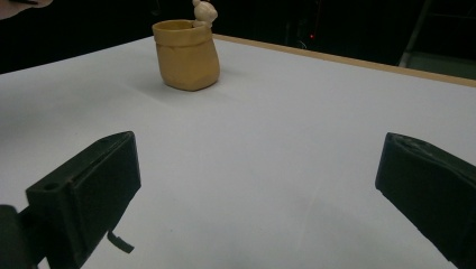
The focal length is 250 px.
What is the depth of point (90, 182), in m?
0.060
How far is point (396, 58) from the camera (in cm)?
141.6
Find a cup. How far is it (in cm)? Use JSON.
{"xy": [185, 54], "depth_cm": 30.2}
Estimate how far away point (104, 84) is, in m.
0.358
